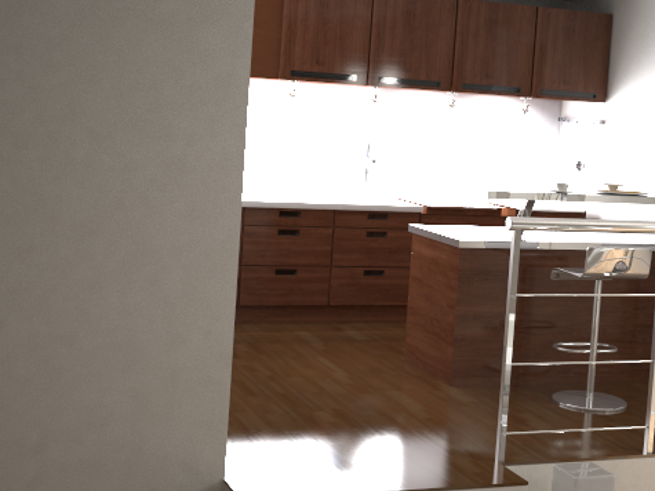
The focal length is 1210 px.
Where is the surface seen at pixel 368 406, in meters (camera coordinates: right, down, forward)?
(0.21, 0.78, 6.00)

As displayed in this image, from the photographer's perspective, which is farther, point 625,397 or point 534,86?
point 534,86

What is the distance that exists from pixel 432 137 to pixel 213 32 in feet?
14.6

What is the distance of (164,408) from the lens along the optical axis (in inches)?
184

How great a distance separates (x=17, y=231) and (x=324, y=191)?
4.35 meters

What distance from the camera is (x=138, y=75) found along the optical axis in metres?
4.45

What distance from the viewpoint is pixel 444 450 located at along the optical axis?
5.34 metres

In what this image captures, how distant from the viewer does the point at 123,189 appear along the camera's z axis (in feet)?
14.7

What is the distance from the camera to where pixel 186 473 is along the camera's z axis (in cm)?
473

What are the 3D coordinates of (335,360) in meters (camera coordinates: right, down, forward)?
(0.05, 0.65, 6.97)

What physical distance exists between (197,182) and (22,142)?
0.66 metres

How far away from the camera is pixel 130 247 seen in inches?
178

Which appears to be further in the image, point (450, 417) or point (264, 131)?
point (264, 131)

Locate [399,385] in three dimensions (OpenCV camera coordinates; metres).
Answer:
(0.38, 0.74, 6.47)

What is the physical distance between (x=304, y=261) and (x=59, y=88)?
12.2ft

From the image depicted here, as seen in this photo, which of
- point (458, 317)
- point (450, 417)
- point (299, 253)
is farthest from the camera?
point (299, 253)

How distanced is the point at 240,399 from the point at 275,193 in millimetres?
2633

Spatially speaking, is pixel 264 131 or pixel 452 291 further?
pixel 264 131

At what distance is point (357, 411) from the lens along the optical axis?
5890 mm

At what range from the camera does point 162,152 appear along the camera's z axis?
4519 mm

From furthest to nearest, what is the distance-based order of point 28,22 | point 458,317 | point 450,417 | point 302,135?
point 302,135, point 458,317, point 450,417, point 28,22

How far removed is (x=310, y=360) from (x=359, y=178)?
1.89 m

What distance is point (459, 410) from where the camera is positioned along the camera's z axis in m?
6.03
